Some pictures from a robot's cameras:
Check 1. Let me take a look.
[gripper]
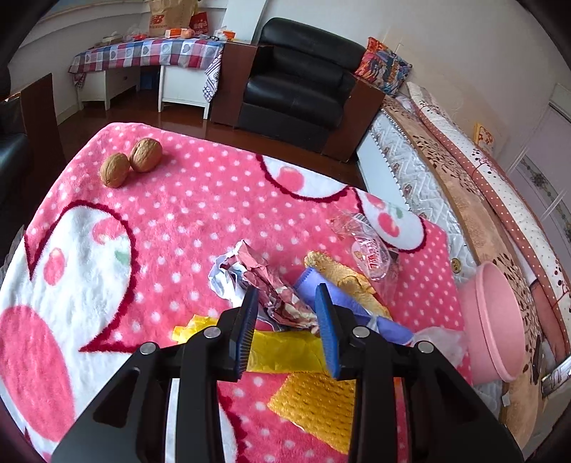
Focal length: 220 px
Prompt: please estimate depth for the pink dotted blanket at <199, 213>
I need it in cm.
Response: I'd say 18.3 cm.

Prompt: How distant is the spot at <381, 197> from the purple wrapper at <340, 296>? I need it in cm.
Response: 89.2 cm or so.

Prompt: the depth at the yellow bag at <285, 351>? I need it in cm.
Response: I'd estimate 11.3 cm.

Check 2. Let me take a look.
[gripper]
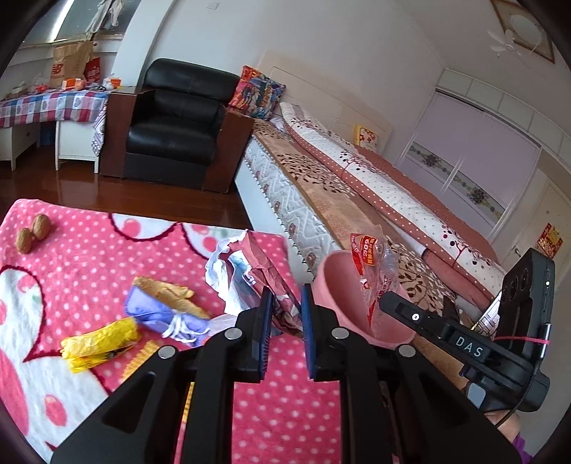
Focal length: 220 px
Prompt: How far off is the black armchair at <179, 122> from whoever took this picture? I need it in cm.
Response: Around 119.5 cm.

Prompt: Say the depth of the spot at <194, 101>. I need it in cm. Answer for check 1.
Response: Depth: 109.3 cm.

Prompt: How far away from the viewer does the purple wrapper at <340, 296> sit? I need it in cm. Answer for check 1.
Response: Maybe 14.7 cm.

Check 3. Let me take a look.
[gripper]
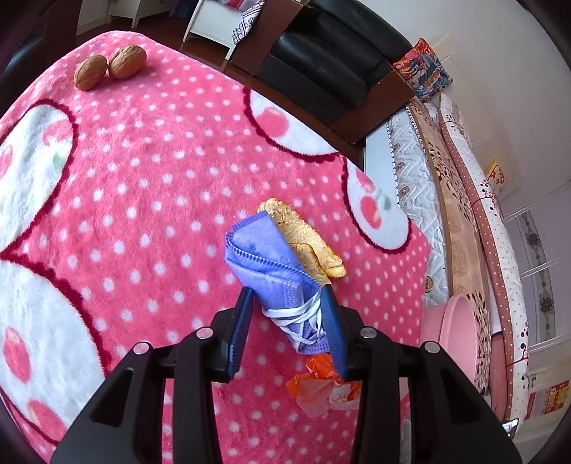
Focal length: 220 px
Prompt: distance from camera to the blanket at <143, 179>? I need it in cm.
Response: It's about 11.5 cm away.

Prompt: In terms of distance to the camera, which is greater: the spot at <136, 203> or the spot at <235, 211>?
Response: It would be the spot at <235, 211>.

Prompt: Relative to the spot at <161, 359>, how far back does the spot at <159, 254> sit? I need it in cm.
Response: About 4.5 cm.

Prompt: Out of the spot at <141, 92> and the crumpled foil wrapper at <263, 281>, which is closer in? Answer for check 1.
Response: That would be the crumpled foil wrapper at <263, 281>.

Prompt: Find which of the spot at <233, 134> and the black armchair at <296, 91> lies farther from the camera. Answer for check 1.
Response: I'd go with the spot at <233, 134>.

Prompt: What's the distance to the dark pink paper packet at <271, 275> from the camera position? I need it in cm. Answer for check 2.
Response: Roughly 12.1 cm.

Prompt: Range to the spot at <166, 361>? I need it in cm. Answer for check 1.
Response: Looks like 6.3 cm.

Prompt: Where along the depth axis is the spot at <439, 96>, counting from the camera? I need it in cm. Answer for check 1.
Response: It's roughly 123.4 cm from the lens.

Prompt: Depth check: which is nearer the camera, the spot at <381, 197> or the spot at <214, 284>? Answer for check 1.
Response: The spot at <214, 284>, I think.

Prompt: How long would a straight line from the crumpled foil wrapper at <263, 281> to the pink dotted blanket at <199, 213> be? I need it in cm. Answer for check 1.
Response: ~9.1 cm

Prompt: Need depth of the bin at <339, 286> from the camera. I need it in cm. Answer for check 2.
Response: The bin at <339, 286> sits about 47.3 cm away.

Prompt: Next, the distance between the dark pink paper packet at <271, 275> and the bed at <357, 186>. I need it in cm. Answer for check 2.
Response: About 84.2 cm.

